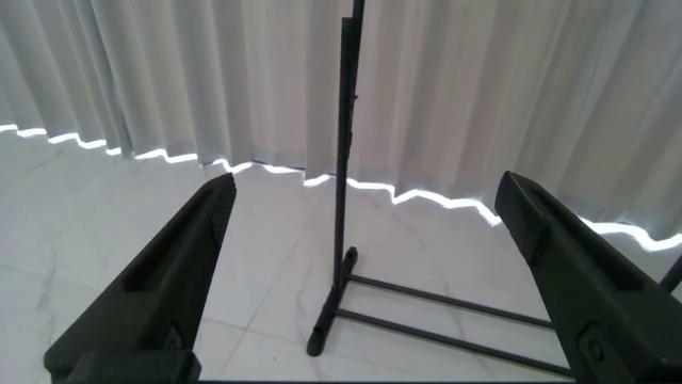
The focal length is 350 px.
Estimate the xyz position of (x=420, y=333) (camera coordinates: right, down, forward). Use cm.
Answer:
(21.6, 37.3, 92.3)

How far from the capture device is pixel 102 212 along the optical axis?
1.30 m

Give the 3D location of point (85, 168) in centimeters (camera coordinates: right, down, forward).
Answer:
(-115.7, -11.8, 156.1)

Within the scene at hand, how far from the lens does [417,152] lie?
1430 millimetres

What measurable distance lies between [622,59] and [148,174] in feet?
6.06

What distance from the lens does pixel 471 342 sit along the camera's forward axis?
909mm

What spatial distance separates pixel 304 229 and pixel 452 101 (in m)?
0.74

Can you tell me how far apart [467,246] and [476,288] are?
20.0cm

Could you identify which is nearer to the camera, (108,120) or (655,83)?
(655,83)

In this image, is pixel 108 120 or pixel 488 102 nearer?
pixel 488 102

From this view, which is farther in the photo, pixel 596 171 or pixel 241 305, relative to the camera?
pixel 596 171

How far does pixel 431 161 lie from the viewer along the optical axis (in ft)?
4.75

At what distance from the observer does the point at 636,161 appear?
4.064 ft

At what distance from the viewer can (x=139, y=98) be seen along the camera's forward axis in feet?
5.19

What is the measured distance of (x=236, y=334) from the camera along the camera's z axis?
903 millimetres

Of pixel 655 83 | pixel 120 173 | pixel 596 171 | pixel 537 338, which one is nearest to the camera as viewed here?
pixel 537 338

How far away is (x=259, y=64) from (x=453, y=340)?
122.2 cm

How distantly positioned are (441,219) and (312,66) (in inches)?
30.98

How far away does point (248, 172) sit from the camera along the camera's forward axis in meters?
1.59

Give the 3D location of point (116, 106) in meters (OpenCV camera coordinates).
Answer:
(-1.041, -0.410, 1.600)

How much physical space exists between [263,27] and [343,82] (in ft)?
2.73

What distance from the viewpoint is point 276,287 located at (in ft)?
3.42

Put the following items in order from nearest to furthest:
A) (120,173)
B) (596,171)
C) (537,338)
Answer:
(537,338) → (596,171) → (120,173)
